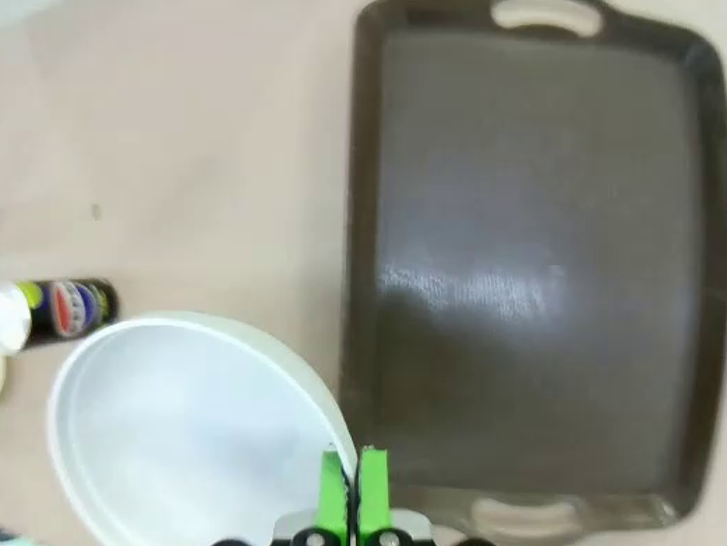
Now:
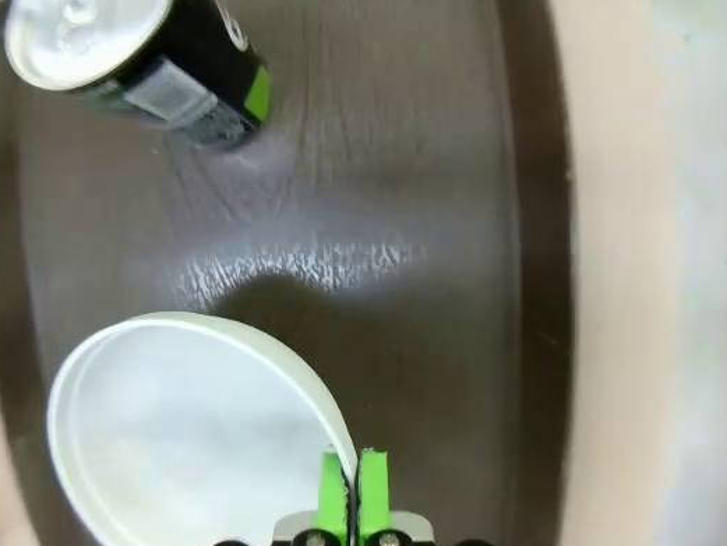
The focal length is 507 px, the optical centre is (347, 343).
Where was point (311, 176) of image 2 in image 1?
[593, 180]
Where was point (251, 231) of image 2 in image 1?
[555, 207]
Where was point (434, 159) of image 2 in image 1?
[658, 182]
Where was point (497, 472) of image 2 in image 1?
[679, 385]
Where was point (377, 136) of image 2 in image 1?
[629, 163]
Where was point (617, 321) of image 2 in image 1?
out of view
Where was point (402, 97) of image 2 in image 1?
[643, 142]
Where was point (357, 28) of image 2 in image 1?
[619, 96]
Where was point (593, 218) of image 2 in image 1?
out of view
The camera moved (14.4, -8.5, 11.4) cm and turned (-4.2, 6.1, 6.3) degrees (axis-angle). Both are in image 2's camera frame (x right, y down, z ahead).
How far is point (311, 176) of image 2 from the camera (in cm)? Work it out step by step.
Match in image 1: (593, 180)
Lens distortion: too large to triangulate
Depth ≈ 21.6 cm
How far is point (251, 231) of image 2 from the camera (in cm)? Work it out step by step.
Match in image 1: (555, 207)
Lens distortion: too large to triangulate
Depth ≈ 22.3 cm
